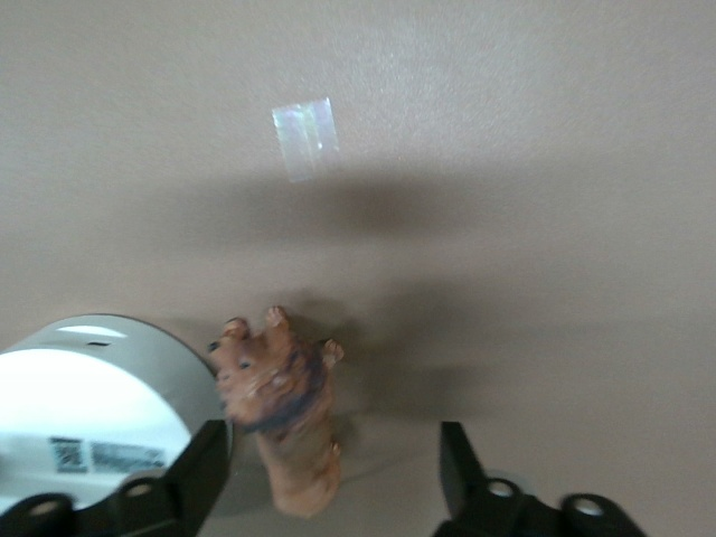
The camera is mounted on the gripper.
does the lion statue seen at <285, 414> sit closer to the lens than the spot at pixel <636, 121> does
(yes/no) yes
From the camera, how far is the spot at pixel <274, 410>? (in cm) 13.8
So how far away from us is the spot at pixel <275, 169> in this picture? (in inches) 7.3
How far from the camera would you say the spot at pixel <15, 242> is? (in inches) 7.8
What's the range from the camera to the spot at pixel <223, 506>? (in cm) 23.8
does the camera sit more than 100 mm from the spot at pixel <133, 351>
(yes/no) yes
